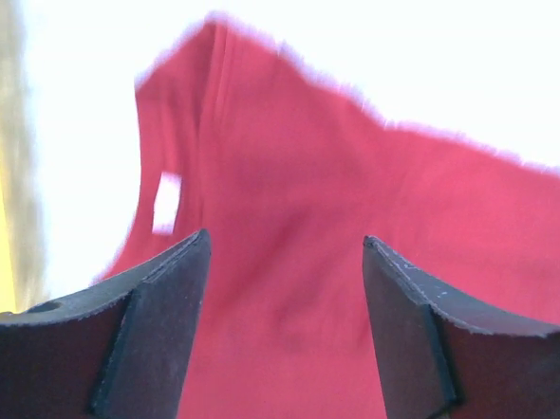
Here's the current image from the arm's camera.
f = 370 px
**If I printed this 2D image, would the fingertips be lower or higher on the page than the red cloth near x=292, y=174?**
The fingertips are lower in the 2D image.

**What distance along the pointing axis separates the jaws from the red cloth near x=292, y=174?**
Still 12.1 cm.

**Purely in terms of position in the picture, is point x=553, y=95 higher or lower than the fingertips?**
In the picture, point x=553, y=95 appears higher than the fingertips.

